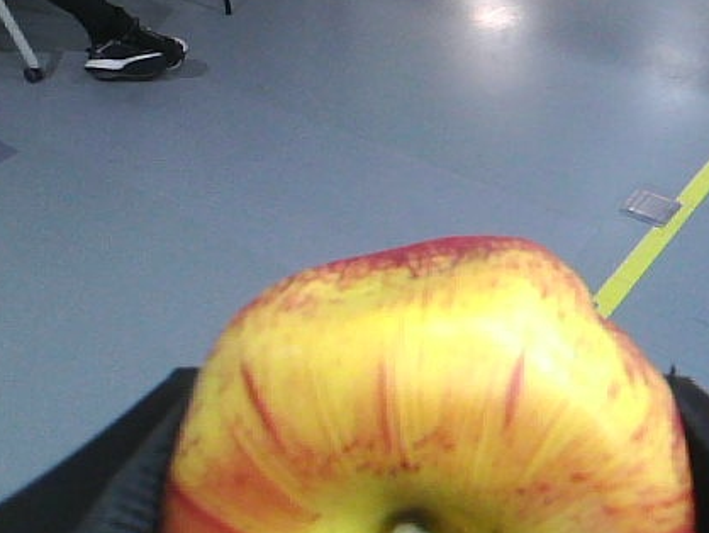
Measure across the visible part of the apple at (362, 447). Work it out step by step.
Actual size: about 5.8 cm
Opposite edges: (177, 447), (686, 447)
Size in the image = 686 - 177 = 509 px
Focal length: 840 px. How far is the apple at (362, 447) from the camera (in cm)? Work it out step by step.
Distance from the camera = focal length * actual size / size in the image = 840 * 5.8 / 509 = 9.6 cm
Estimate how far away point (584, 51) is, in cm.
276.4
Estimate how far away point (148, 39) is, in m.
2.629
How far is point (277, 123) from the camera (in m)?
2.460
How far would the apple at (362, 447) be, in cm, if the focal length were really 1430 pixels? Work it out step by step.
Distance from the camera = focal length * actual size / size in the image = 1430 * 5.8 / 509 = 16.3 cm
